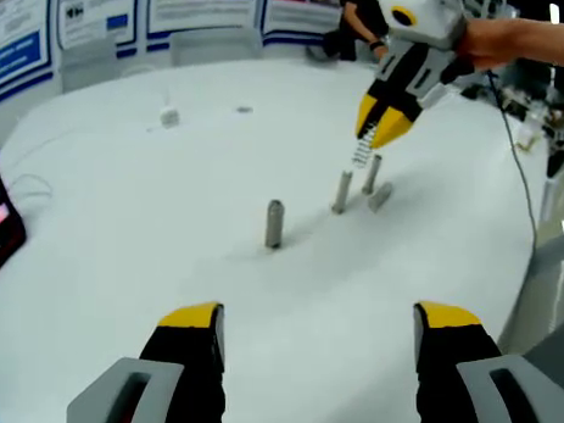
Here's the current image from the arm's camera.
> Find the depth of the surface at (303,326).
Around 20.6 centimeters.
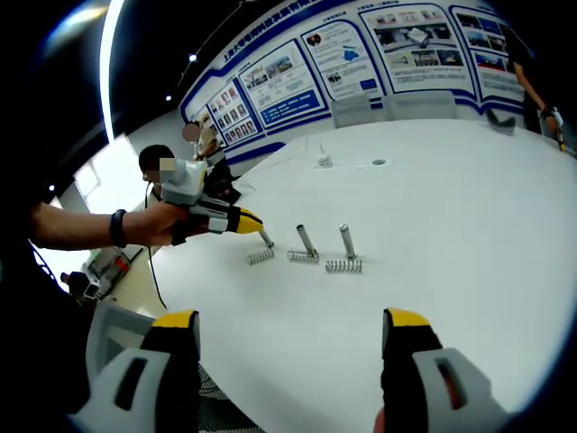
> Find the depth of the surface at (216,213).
Around 28.7 centimeters.
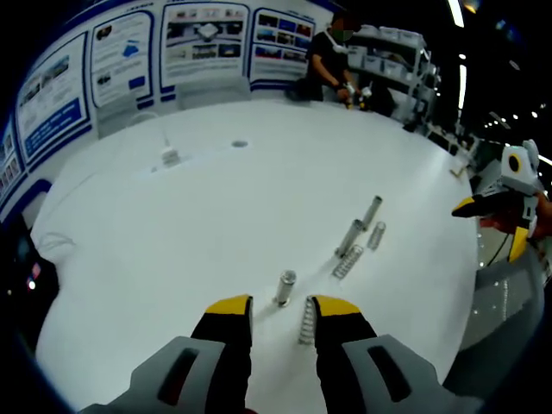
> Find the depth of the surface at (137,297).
Around 14.1 centimeters.
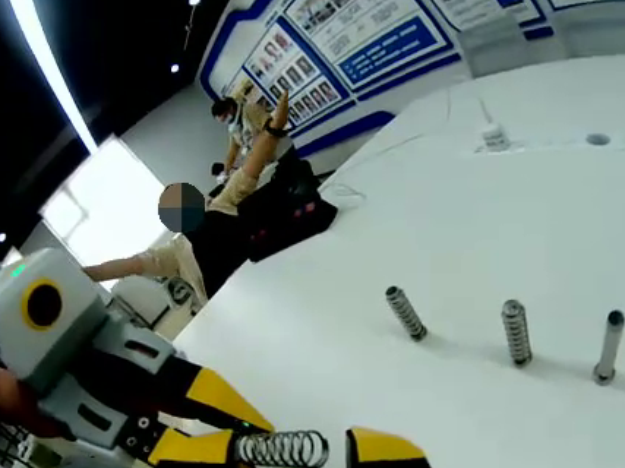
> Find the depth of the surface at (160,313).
Around 403.0 centimeters.
